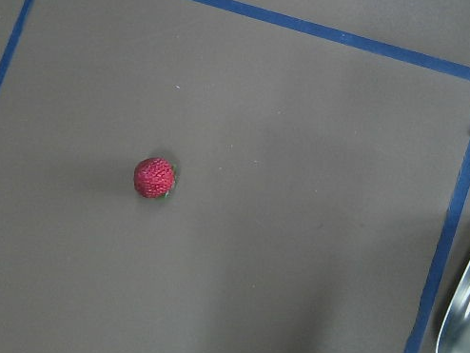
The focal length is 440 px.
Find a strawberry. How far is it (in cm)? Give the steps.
Pixel: (154, 173)
Edges: (134, 177), (175, 177)
Size in pixels = 175 − 134 = 41 px
True size ≈ 3.1 cm
Distance = focal length × true size ÷ size in pixels = 440 × 3.1 ÷ 41 = 33.3 cm
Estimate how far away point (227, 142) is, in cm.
35.8
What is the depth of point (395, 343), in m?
0.328
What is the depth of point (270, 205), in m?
0.349
